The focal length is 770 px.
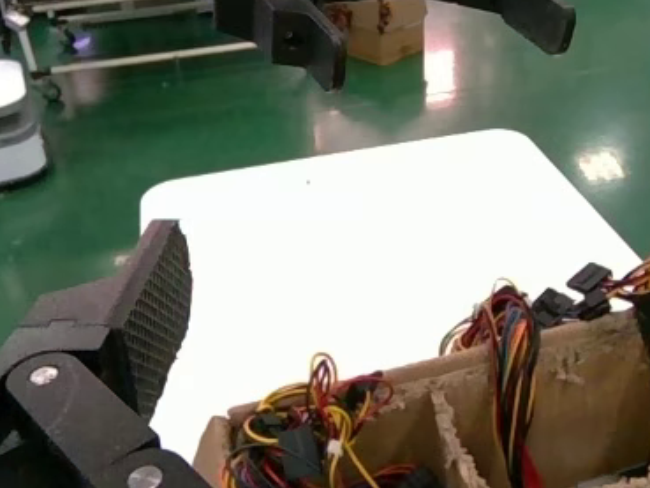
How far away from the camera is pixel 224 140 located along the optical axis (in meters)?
2.547

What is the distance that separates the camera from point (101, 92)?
2868 millimetres

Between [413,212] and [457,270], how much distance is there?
128 mm

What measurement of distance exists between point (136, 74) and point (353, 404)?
2800 mm

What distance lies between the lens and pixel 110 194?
232.0cm

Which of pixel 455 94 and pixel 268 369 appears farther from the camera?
pixel 455 94

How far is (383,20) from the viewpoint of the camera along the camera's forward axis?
2.824 meters

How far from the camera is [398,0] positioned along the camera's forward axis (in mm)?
2807

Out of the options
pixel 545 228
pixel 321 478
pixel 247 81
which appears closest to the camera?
pixel 321 478

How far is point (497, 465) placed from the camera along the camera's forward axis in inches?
16.79

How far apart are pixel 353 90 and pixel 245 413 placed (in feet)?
8.186

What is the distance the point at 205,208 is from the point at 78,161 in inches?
63.08

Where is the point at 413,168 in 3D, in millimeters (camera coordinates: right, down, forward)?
(125, -107, 1075)

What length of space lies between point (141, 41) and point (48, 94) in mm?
551

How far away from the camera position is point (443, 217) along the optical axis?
974 mm

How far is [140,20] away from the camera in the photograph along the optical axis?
3486 millimetres

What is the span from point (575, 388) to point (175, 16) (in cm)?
338.6

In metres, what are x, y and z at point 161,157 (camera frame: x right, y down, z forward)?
(-0.514, -0.276, 2.470)

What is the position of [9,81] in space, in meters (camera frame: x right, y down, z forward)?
(-0.899, -0.467, 2.243)

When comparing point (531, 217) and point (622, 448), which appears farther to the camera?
point (531, 217)

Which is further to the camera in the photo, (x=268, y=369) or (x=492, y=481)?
(x=268, y=369)

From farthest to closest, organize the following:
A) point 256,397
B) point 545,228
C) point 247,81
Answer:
point 247,81 → point 545,228 → point 256,397

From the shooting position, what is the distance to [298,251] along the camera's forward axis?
93.6 centimetres
